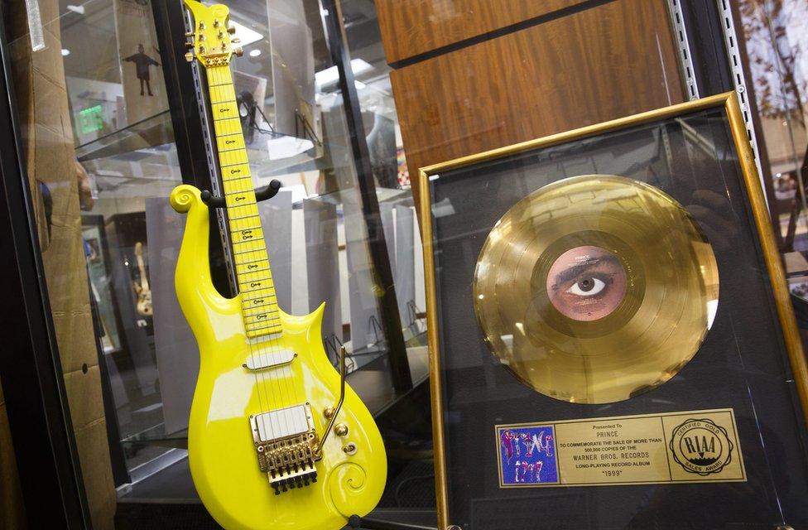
> I'd like the distance from the camera to the gold vinyl record at 596,289. Answer in cm. Answer in a sentence.
The gold vinyl record at 596,289 has a depth from the camera of 106.7 centimetres.
> Where along the depth axis is point 708,44, counting from the camera, in cm? Answer in a sentence.
From the lens, point 708,44 is about 111.5 centimetres away.
> depth from camera for the brass commemorative plaque at 622,450
Answer in cm. Answer in a sentence.
The picture puts the brass commemorative plaque at 622,450 at a depth of 102.5 centimetres.
